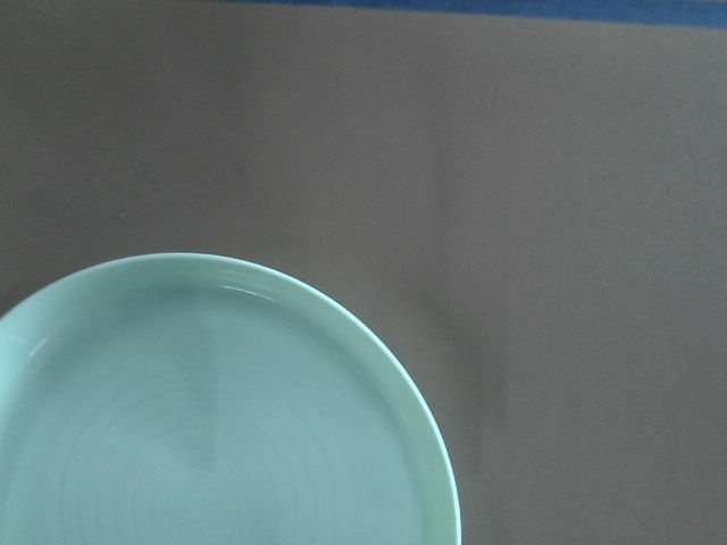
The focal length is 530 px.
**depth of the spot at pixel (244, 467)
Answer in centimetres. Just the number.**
18.9

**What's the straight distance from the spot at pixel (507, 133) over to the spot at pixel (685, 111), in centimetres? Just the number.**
6.2

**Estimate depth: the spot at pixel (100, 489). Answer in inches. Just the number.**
7.5

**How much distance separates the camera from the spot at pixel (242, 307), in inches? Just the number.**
7.4

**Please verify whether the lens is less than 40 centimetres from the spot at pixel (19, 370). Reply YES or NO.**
YES

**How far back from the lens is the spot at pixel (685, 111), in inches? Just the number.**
7.2

